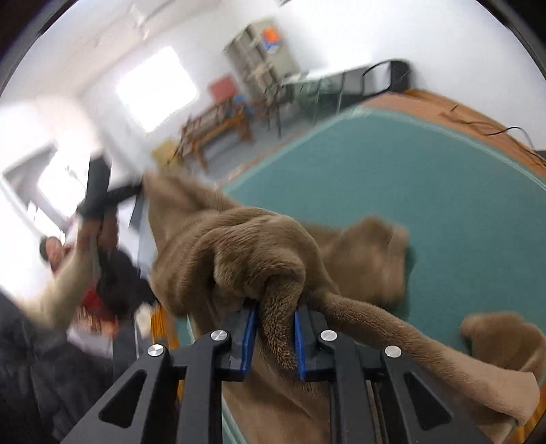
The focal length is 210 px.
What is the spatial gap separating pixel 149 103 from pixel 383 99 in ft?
14.615

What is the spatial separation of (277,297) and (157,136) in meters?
4.691

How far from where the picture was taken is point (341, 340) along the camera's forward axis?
2.82 inches

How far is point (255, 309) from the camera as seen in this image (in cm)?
9.6

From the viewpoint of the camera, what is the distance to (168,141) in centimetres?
360.8

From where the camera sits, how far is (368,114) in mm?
491

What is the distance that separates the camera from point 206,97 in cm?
347.1

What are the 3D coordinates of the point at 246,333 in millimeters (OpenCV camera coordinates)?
(-12, 38, 79)

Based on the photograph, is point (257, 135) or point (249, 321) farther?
point (257, 135)

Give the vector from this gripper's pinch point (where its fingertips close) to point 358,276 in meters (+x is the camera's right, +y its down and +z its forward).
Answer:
(0.087, 0.002, 0.081)

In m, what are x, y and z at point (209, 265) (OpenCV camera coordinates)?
(-0.037, 0.014, 0.111)

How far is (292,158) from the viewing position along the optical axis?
47.8 centimetres

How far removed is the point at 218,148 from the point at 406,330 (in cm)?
367.9

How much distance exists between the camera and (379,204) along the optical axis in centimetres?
29.0

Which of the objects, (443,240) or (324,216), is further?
(324,216)

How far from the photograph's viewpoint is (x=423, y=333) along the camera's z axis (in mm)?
161

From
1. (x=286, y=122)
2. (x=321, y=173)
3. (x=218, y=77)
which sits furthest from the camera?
(x=218, y=77)

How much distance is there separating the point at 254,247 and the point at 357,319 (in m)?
0.065

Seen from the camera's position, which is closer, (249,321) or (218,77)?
(249,321)

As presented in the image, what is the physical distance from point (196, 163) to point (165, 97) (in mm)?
1836

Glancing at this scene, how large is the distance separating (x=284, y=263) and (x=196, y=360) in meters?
0.056

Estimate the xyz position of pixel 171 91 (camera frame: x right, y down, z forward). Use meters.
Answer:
(-2.131, -3.038, 3.057)

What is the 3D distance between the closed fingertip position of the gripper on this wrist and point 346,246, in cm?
13.4

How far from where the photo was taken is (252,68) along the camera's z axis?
2.759m

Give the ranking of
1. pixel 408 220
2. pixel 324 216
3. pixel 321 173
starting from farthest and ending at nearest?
1. pixel 321 173
2. pixel 324 216
3. pixel 408 220

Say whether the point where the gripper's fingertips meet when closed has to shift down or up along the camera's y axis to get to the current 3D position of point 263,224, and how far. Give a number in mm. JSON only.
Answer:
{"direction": "up", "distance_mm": 44}

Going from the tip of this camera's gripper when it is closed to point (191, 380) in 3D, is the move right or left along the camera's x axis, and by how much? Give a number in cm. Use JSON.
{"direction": "left", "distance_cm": 2.8}
